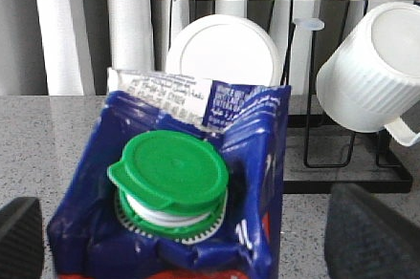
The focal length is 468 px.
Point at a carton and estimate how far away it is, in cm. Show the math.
Pixel: (177, 257)
Opposite edges: (56, 209), (280, 220)
Apparent size = √((280 − 56)² + (220 − 209)²) = 224 px
True size ≈ 6.2 cm
Depth = focal length × true size ÷ apparent size = 468 × 6.2 ÷ 224 = 13.0 cm
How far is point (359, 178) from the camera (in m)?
0.445
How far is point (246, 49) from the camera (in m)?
0.345
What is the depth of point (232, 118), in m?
0.160
